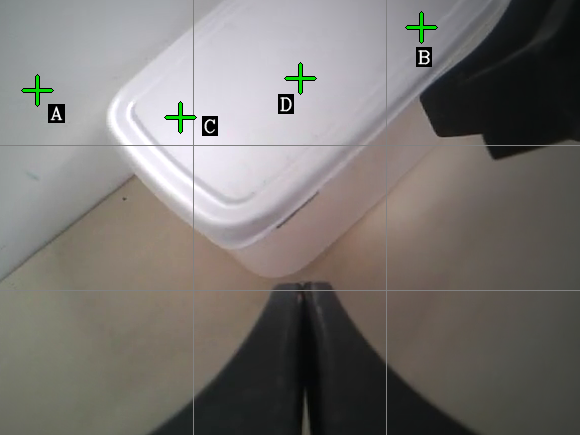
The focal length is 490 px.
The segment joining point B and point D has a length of 0.060 m.
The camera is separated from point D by 0.225 m.
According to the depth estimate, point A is 0.244 m from the camera.
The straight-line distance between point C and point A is 0.074 m.
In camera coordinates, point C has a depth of 0.233 m.
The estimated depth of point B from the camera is 0.220 m.
